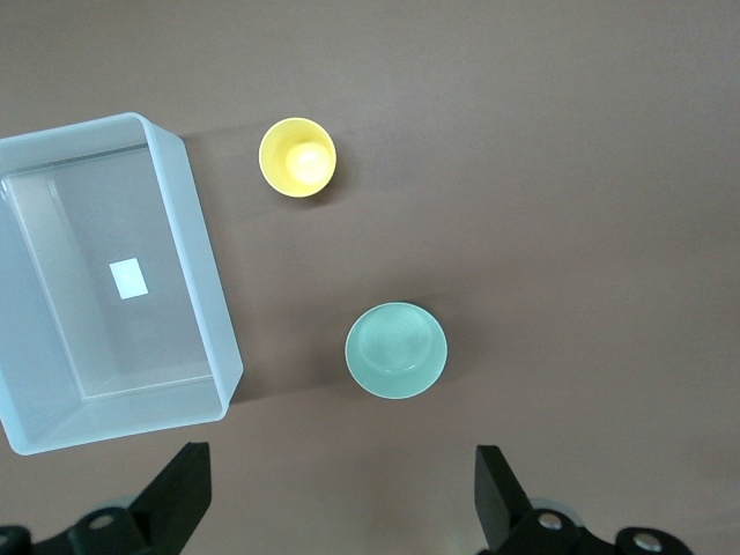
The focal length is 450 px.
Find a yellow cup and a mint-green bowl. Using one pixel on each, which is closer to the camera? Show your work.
Yellow cup: pixel (296, 147), depth ~ 51.6 cm
Mint-green bowl: pixel (397, 343), depth ~ 57.4 cm
Compare the depths: 51.6 < 57.4
Answer: yellow cup
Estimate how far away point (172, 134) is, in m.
0.489
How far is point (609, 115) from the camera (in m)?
0.515
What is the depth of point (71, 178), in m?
0.527
